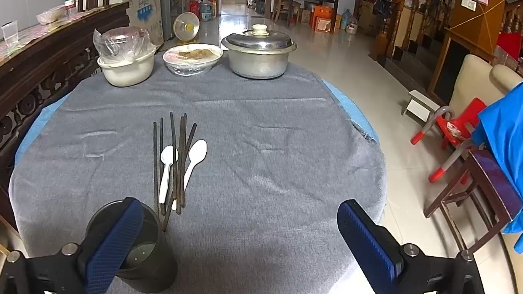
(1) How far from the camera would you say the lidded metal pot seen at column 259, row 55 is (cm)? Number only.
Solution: 59.1
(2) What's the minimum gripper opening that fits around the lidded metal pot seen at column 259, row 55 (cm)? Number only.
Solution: 19.9
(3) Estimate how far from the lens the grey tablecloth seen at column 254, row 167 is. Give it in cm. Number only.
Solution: 39.3
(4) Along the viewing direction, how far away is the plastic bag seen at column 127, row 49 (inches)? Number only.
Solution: 21.7
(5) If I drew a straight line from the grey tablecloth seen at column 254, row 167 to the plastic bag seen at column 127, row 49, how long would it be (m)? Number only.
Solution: 0.456
